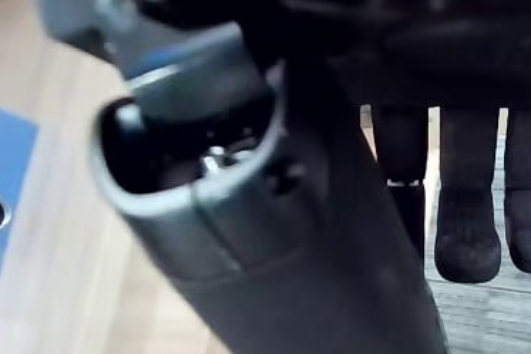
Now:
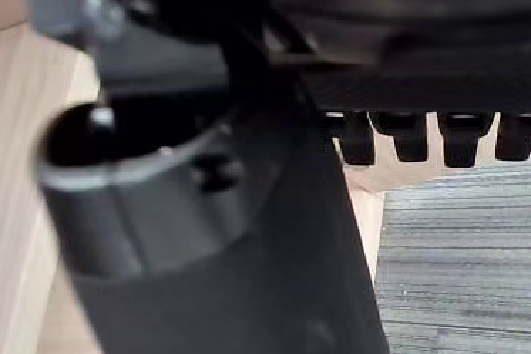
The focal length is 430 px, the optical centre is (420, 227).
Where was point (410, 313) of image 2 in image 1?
hidden
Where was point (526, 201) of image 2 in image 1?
out of view
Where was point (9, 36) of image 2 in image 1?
out of view
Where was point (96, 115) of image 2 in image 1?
on the gripper
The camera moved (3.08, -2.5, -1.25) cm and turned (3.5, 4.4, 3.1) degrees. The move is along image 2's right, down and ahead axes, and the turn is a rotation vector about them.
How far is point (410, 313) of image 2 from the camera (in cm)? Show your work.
In image 1: hidden, so can't triangulate
Estimated depth ≈ 66.0 cm
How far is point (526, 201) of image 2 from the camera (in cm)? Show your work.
In image 1: out of view, so can't triangulate
Estimated depth ≈ 63.2 cm
